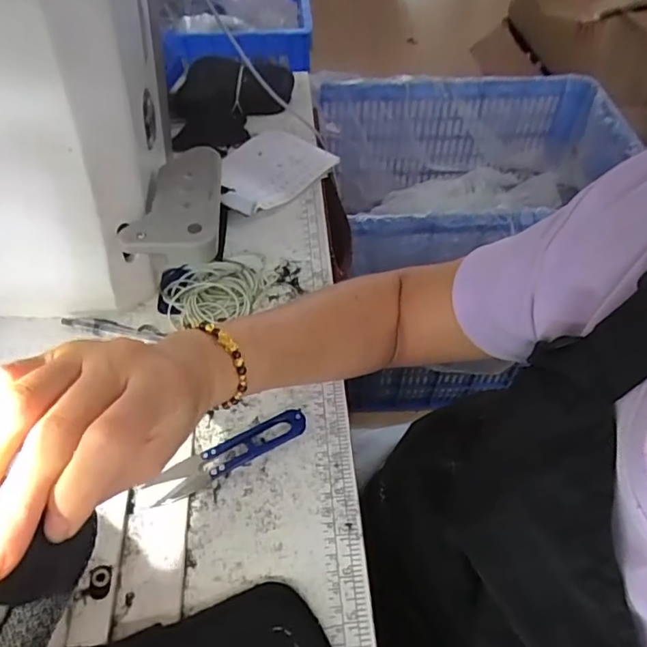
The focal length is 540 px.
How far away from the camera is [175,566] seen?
0.339 meters

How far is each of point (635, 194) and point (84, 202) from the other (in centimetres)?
33.6

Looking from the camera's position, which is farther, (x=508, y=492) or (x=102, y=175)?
(x=102, y=175)

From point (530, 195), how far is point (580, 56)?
0.585 meters

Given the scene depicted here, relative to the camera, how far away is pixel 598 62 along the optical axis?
1.350 meters

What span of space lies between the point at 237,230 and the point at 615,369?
1.269 ft

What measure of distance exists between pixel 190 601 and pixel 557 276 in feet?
0.945

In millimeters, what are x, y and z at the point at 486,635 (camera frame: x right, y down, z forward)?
(82, 156, 268)

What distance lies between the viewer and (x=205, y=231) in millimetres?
393

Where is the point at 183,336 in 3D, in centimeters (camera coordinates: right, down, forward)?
(-7.6, 0.7, 29.1)

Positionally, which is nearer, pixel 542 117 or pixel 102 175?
pixel 102 175

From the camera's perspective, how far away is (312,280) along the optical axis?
0.490 m

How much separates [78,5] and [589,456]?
0.334 metres

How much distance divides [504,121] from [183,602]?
1012 millimetres

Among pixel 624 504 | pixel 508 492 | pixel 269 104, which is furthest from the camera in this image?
pixel 269 104

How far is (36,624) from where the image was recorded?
0.577ft

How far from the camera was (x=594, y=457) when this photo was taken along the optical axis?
223 mm

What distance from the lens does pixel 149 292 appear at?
0.459m

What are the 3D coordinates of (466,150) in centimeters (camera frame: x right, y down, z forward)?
(29.0, -35.0, 108.4)

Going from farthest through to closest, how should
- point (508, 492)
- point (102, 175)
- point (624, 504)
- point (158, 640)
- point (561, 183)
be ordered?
point (561, 183) → point (102, 175) → point (158, 640) → point (508, 492) → point (624, 504)

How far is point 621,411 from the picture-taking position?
0.216 meters

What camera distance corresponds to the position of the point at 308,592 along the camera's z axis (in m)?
0.337

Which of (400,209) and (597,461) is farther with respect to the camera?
(400,209)
